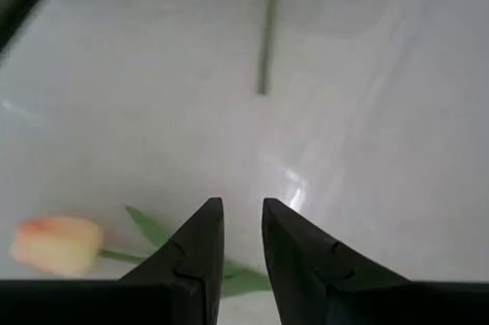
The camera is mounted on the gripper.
If I flick the leaf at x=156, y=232 sideways toward whichever left-or-right border of the image is farthest, does it go left or right? Format: JSON
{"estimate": "right"}

Moving the leaf away from the photo's centre by pulling: which side is the puller on, left or right? Format: JSON
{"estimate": "left"}

